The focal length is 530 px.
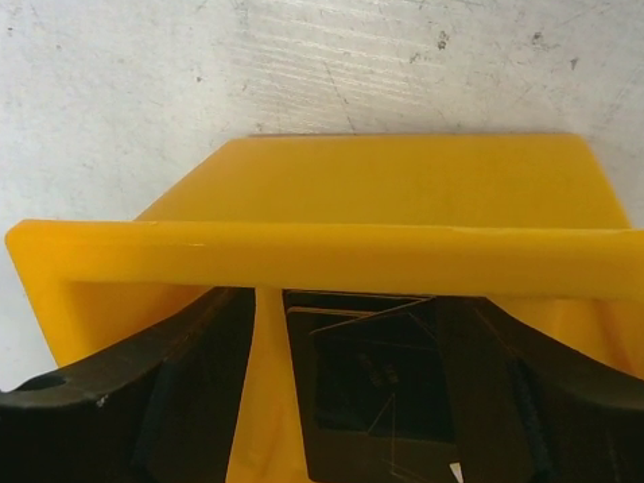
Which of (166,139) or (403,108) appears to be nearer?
(403,108)

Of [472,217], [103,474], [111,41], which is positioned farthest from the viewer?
[111,41]

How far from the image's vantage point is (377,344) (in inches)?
5.95

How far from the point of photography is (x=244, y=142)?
0.515 ft

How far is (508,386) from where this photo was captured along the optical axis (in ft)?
0.283

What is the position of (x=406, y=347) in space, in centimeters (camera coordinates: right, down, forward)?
(2.4, 2.9, 14.8)

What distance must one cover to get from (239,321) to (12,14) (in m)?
0.122

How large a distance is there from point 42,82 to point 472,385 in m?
0.162

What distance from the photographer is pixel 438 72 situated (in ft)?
0.458

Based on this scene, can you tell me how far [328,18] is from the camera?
0.463ft

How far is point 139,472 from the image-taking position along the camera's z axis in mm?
76

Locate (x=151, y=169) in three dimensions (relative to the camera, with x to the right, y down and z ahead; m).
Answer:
(-0.057, -0.024, 0.181)

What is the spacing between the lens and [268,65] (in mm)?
152

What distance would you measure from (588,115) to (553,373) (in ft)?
0.280

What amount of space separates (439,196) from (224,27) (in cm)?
8.4

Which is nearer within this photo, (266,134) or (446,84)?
(446,84)

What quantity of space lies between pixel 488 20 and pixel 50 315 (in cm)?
12.0

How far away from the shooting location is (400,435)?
0.161m

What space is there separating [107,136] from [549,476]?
164mm

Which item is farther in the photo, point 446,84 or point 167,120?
point 167,120

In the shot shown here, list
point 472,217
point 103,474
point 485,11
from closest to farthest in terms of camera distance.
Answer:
1. point 103,474
2. point 472,217
3. point 485,11

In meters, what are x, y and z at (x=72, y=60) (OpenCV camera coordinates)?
(-0.079, -0.057, 0.169)

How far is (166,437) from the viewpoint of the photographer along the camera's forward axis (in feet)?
0.282
